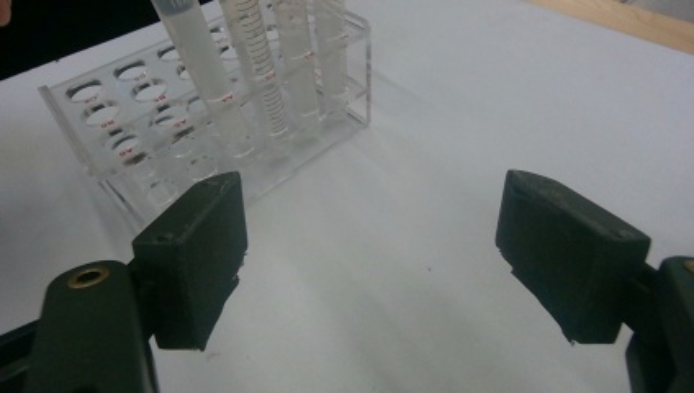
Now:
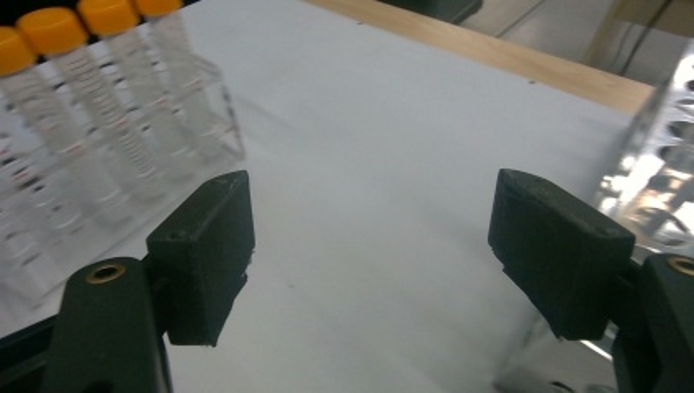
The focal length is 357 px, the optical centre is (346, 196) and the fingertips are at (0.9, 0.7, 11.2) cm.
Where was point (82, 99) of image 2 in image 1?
[239, 45]
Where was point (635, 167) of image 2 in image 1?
out of view
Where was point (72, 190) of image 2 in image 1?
[212, 145]
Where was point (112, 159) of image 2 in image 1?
[254, 115]
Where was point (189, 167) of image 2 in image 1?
[314, 131]
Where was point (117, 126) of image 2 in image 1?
[264, 80]
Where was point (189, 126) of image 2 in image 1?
[323, 87]
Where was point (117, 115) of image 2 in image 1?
[267, 67]
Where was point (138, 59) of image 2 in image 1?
[297, 7]
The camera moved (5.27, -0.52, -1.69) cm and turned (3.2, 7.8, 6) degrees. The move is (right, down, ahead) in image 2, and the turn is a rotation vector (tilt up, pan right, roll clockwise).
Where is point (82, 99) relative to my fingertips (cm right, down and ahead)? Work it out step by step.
Match in image 1: (239, 45)
Lens distortion: small
With the camera's turn undone = (239, 45) rotated by (-3.2, -7.8, -6) degrees = (171, 75)
Shift in x = 171 − 82 = 89 px
Pixels from centre = 171 − 346 = -175 px
Depth = (focal length × move right − pixels from centre × move ahead) / shift = (357 × 5.27 − (-175) × (-1.69)) / 89 = (1881.39 − 295.75) / 89 = 1585.64 / 89 = 17.8 cm
Right of the camera ≈ -13.3 cm
Down from the camera ≈ -4.9 cm
From the fingertips = (right, down, depth) − fingertips = (-13.3, -4.9, 17.8) − (0.9, 0.7, 11.2) = (-14.2, -5.6, 6.6) cm
Between the fingers? no
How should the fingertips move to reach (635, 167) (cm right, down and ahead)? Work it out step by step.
Match in image 1: out of view, so can't triangulate
Depth ≈ 15.8 cm
Right of the camera ≈ 13.0 cm
Down from the camera ≈ -1.3 cm
From the fingertips = (right, down, depth) − fingertips = (13.0, -1.3, 15.8) − (0.9, 0.7, 11.2) = (12.1, -2.0, 4.6) cm
Between the fingers? no
